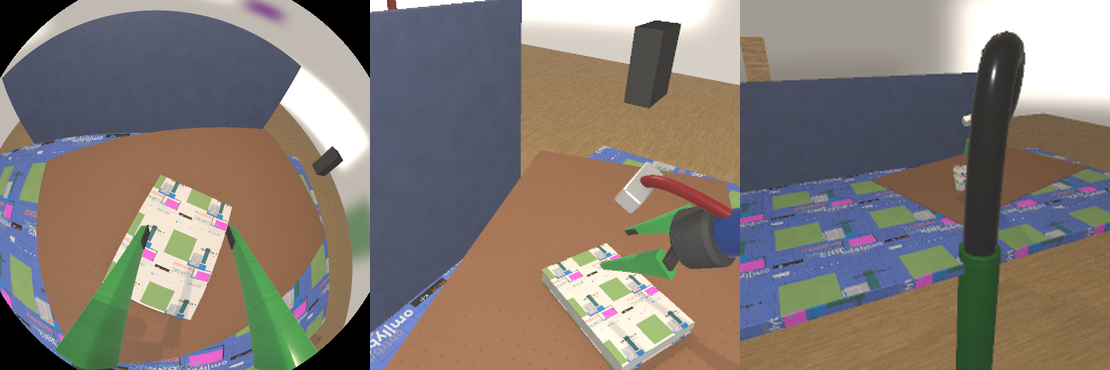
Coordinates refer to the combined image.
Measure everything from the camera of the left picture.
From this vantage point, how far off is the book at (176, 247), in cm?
The range from the camera to the book at (176, 247) is 16cm.
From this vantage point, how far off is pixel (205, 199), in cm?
The range from the camera to pixel (205, 199) is 20cm.
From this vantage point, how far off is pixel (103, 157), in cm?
The range from the camera to pixel (103, 157) is 23cm.
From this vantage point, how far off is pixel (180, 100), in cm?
The range from the camera to pixel (180, 100) is 46cm.
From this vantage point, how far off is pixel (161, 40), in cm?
The range from the camera to pixel (161, 40) is 23cm.
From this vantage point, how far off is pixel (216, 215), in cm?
The range from the camera to pixel (216, 215) is 19cm.
